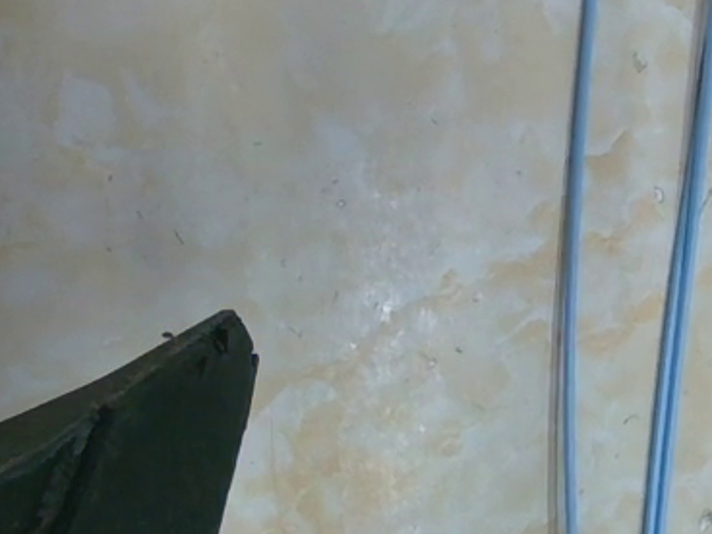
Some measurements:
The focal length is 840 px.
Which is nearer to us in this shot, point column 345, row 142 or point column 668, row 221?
Looks like point column 345, row 142.
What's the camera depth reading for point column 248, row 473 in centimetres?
Approximately 24.0cm.
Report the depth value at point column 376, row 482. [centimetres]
About 25.5cm.
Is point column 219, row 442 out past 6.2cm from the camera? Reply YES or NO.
YES.
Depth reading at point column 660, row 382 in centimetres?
The depth is 29.2cm.
